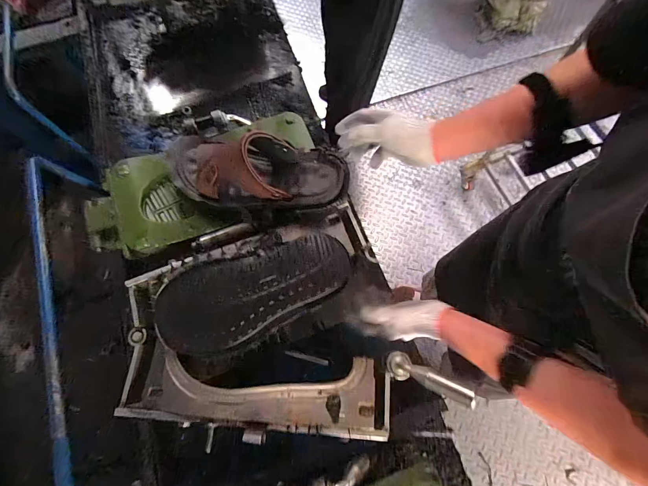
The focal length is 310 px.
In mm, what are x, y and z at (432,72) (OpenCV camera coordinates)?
(555, -875, 1596)

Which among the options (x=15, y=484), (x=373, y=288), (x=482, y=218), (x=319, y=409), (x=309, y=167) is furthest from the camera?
(x=482, y=218)

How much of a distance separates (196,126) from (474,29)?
5.832ft

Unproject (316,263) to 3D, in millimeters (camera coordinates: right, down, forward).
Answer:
(-10, 29, 441)

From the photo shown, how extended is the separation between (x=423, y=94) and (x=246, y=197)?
141.8 centimetres

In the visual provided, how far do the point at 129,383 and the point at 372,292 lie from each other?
15.44 inches

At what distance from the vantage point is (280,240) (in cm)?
46.8

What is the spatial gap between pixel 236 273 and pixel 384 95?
1.412 m

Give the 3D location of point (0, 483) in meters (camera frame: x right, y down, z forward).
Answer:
(-0.701, 0.523, 0.677)

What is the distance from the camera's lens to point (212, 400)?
1.369 feet

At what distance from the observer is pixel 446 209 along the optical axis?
1.351m

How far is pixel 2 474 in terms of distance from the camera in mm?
683

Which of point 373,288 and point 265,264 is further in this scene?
point 373,288

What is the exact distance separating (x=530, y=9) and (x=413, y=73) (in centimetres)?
66.2

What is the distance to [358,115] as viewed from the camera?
0.457 m

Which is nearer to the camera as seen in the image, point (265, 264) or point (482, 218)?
point (265, 264)

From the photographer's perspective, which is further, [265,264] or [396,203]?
[396,203]

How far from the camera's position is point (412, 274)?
1259mm

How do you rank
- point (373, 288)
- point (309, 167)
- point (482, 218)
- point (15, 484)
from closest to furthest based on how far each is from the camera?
point (309, 167) → point (373, 288) → point (15, 484) → point (482, 218)

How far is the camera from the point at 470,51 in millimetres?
1636

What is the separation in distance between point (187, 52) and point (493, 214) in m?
1.277

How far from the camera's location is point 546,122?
37.6cm

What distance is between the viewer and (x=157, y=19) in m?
0.832
